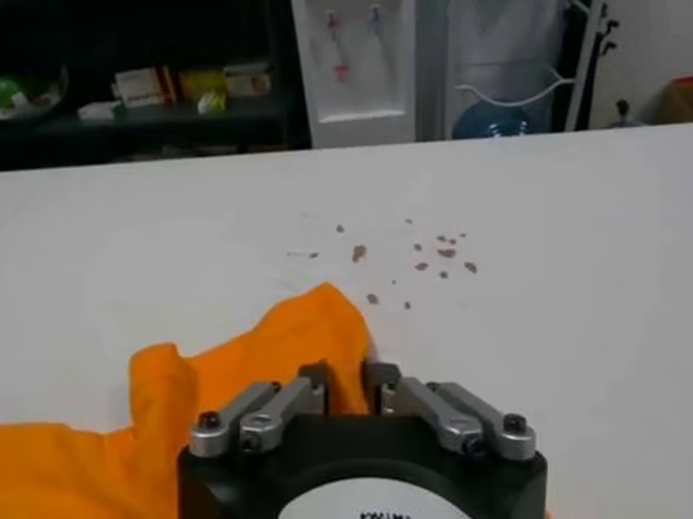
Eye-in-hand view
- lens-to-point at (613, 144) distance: 14.4 inches
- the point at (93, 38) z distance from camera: 59.4 inches
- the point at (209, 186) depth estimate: 15.1 inches
